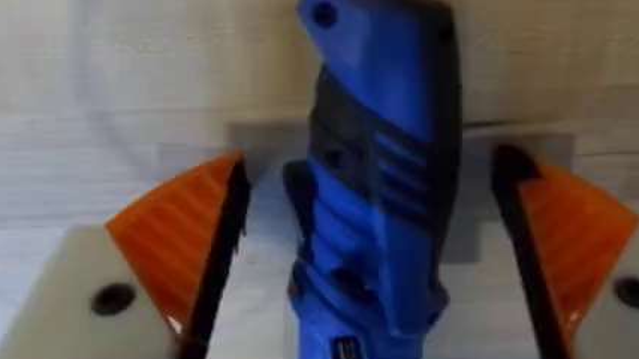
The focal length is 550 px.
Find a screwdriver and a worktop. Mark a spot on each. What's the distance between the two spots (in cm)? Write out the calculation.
Screwdriver: pixel (377, 204), depth ≈ 18.2 cm
Worktop: pixel (12, 39), depth ≈ 17.9 cm
Difference in the image plane ≈ 13.1 cm
Depth difference = 18.2 − 17.9 = 0.3 cm
Total distance = √(difference in the image plane² + depth difference²) = √(13.1² + 0.3²) = 13.1 cm
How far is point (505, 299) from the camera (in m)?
0.226
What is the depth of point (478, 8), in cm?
17.4
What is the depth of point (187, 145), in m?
0.196
